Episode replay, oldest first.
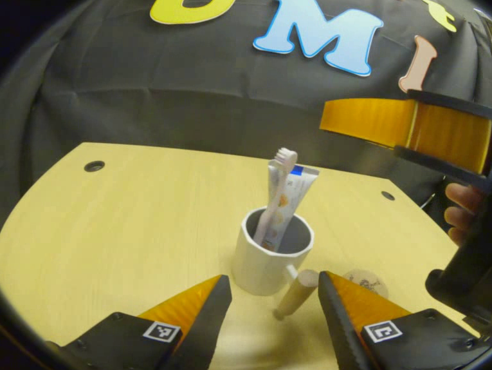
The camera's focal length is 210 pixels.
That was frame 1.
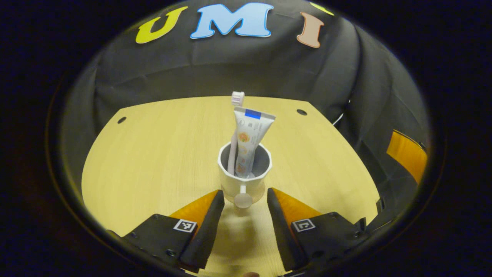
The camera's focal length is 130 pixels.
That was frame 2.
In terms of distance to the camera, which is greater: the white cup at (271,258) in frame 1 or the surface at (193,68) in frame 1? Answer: surface at (193,68) in frame 1
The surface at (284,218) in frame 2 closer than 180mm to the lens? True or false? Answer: True
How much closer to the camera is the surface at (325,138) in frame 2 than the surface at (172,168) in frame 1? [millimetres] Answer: 79
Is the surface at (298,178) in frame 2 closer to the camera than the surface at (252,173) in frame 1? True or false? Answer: True
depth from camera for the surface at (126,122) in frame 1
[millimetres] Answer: 598
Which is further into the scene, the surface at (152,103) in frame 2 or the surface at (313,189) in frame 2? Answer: surface at (152,103) in frame 2
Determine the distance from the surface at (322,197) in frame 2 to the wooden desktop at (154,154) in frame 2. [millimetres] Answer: 501
